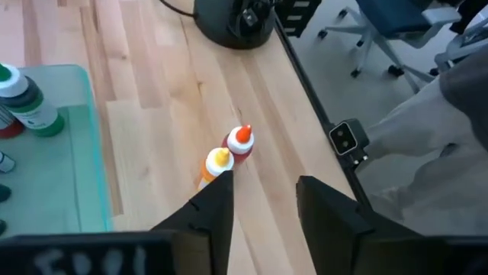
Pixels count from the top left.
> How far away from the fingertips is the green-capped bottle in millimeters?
265 millimeters
